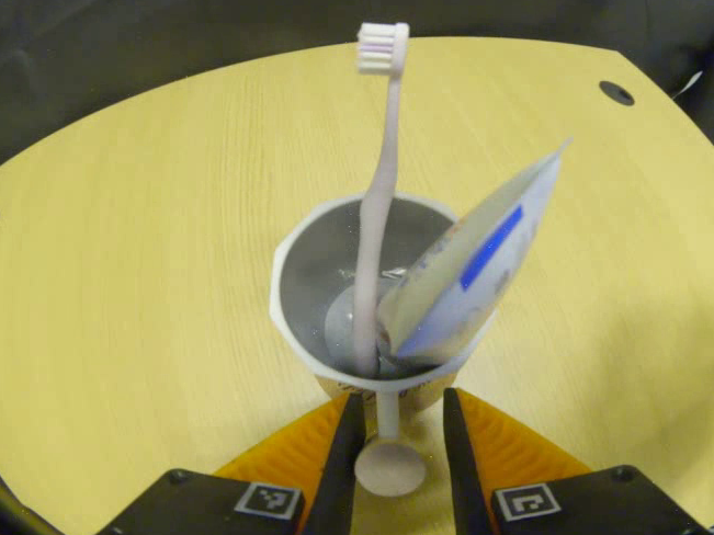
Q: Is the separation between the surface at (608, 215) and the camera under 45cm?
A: Yes
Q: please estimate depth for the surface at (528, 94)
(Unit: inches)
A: 12.1in
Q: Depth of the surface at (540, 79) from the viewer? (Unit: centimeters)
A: 32.0cm
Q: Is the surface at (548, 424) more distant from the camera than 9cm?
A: Yes
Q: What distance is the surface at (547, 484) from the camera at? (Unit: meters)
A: 0.061m
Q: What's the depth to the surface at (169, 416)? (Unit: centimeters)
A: 19.8cm
